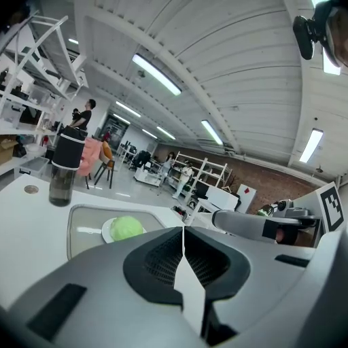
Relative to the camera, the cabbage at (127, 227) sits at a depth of 0.27 meters.
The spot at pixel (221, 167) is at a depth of 3.50 meters.
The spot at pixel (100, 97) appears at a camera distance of 3.81 meters.
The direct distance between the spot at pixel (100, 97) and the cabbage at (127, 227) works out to 6.30 meters.
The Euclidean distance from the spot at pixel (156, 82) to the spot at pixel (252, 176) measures 4.32 meters.
